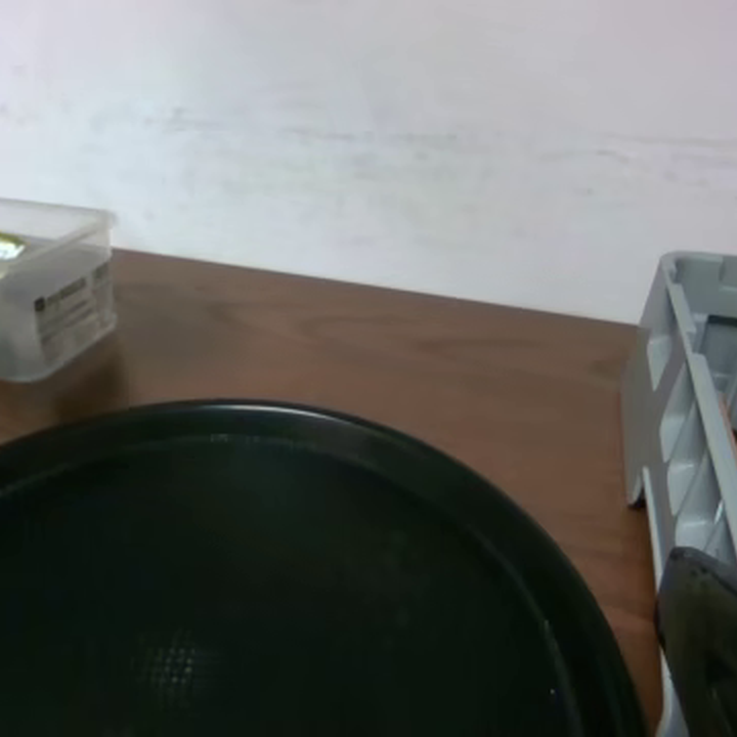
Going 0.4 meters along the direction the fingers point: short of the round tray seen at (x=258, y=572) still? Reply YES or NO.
NO

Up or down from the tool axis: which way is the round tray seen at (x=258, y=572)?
down

